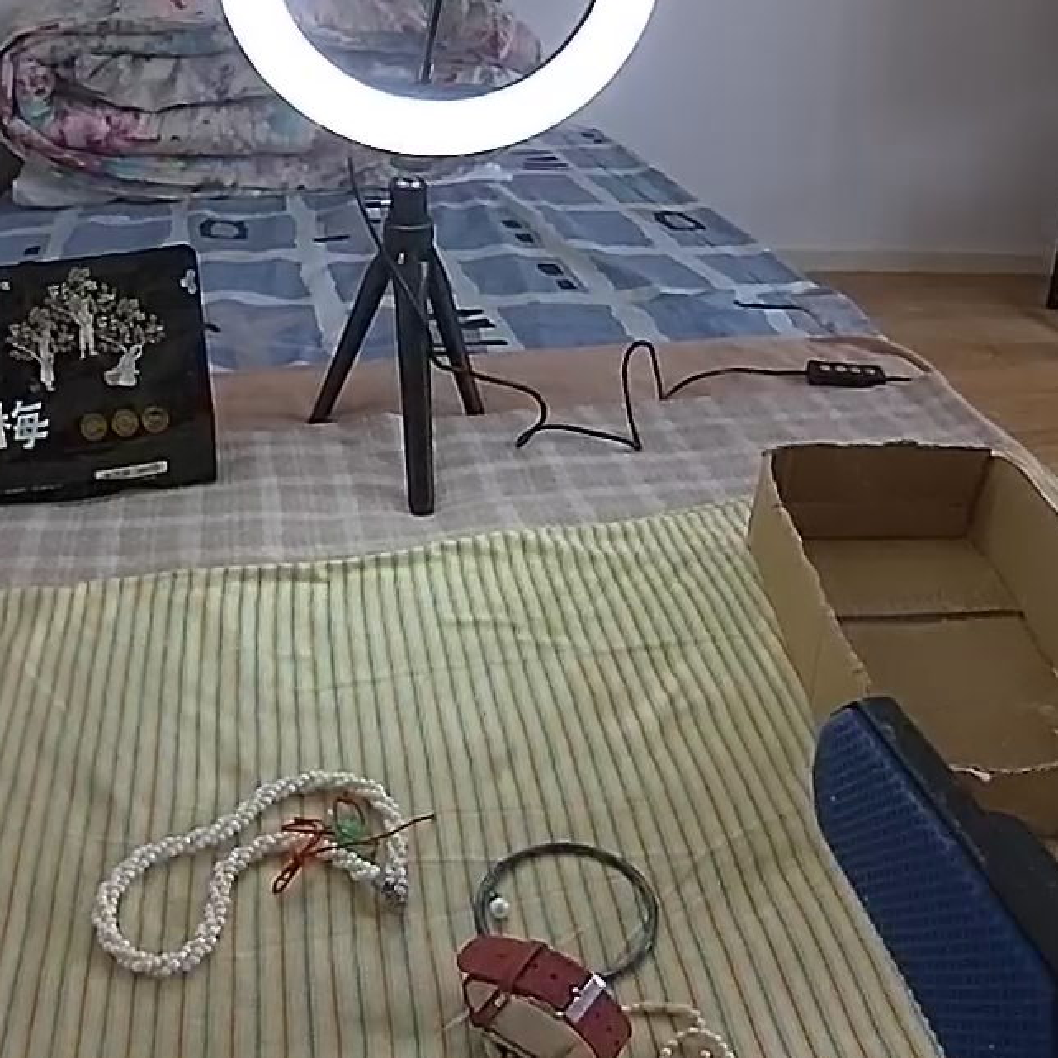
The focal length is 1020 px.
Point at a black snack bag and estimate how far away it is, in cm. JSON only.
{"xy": [28, 392], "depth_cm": 60.8}
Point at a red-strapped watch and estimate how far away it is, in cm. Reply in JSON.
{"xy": [543, 1002], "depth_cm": 27.6}
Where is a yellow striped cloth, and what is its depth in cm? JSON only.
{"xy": [136, 656], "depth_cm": 49.3}
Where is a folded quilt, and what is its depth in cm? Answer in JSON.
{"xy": [218, 78], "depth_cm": 127.5}
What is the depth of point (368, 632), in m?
0.514
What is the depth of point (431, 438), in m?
0.644
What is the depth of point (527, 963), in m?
0.287
